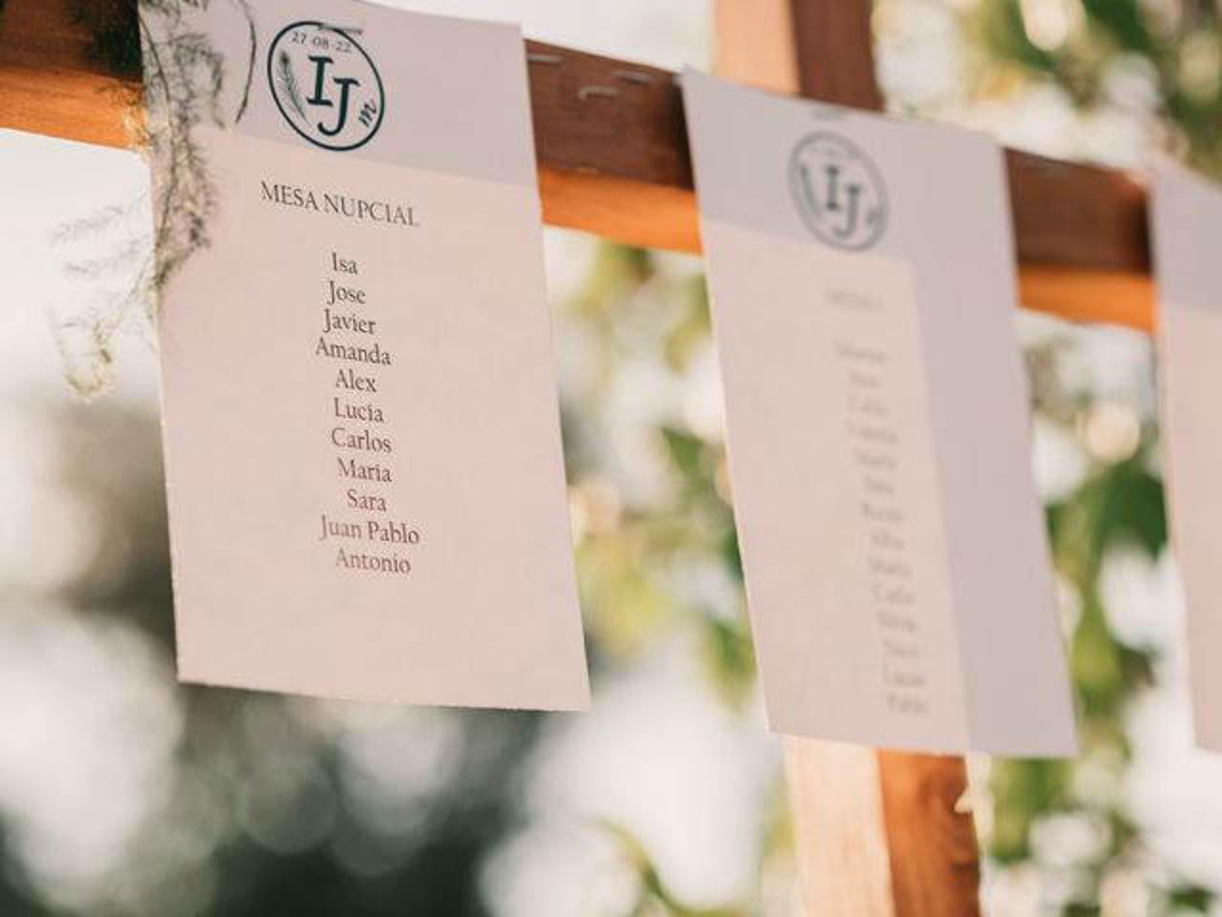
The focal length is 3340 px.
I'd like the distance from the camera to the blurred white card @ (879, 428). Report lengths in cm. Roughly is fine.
87 centimetres
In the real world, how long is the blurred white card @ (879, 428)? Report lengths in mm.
173 millimetres
